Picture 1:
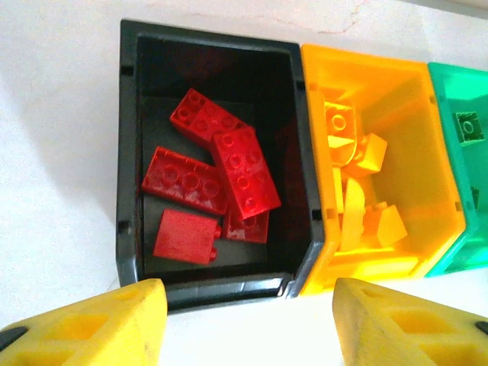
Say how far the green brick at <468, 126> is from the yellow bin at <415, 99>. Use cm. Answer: 10.1 cm
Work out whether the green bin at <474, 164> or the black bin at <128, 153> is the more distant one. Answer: the green bin
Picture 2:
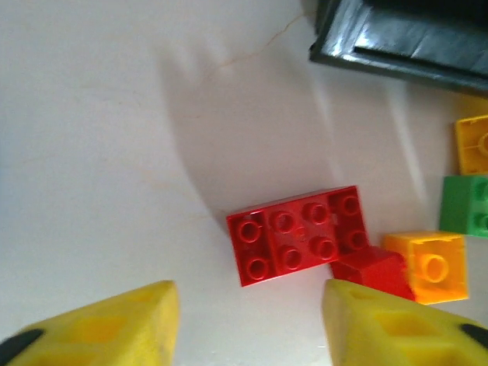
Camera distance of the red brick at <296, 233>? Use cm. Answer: 13.7 cm
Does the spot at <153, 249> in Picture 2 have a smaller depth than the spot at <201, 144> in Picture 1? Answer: yes
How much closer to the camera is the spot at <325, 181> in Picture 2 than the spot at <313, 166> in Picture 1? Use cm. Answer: 3.5 cm
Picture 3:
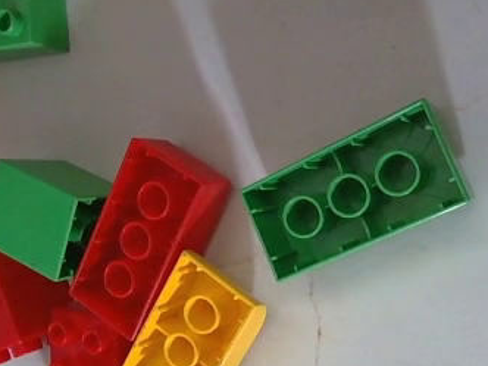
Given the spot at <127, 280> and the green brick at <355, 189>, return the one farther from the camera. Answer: the spot at <127, 280>
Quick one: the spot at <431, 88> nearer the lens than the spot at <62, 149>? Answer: yes
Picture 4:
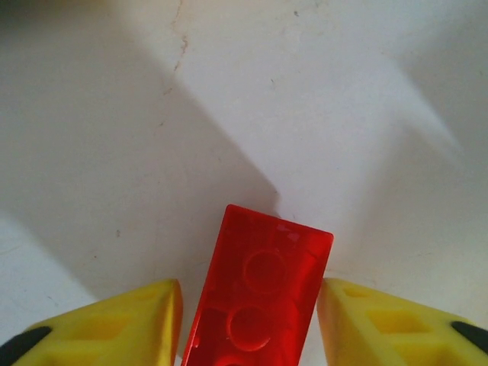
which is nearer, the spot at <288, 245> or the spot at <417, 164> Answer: the spot at <288, 245>
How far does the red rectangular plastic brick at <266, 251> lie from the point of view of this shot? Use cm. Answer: 8.4 cm
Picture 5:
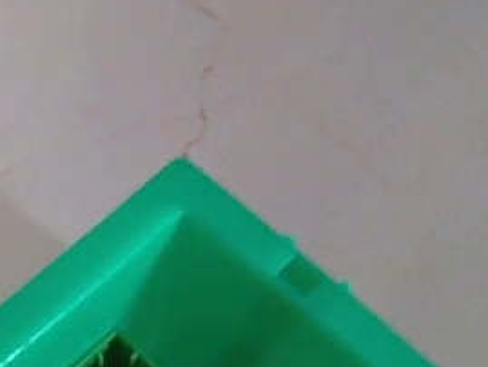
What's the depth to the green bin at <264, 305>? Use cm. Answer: 14.2 cm
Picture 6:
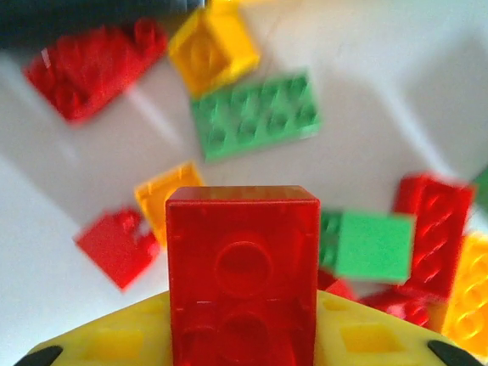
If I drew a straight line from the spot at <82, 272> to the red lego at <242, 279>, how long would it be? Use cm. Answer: 13.2 cm
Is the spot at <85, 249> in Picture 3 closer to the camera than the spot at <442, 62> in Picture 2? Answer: no
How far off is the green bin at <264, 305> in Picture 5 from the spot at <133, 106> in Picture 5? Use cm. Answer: 12.6 cm
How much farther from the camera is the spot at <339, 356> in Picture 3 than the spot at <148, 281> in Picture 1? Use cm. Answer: 10.6 cm
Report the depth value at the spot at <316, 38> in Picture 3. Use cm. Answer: 19.5 cm
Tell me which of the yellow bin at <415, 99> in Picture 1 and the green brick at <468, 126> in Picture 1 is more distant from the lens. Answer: the green brick
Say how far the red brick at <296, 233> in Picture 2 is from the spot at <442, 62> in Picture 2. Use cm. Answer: 10.2 cm
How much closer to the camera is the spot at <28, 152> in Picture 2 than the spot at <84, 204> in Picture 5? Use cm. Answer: 9.1 cm
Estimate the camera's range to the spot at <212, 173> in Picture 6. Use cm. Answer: 18.3 cm
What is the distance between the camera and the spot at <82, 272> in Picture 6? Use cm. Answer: 17.0 cm
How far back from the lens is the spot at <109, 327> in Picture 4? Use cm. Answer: 7.3 cm
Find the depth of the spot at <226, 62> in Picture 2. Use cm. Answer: 15.2 cm
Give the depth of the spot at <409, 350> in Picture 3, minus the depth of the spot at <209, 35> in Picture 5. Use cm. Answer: -9.1 cm
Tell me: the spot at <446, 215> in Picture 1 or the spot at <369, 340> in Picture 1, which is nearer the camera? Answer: the spot at <369, 340> in Picture 1
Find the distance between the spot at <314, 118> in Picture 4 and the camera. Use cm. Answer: 11.1 cm
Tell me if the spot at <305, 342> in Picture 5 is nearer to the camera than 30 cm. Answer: yes
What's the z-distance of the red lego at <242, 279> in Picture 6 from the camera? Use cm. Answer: 7.0 cm
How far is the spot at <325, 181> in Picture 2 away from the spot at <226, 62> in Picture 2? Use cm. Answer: 7.9 cm
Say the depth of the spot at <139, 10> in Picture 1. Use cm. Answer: 26.7 cm
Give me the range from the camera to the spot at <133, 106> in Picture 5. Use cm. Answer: 24.9 cm
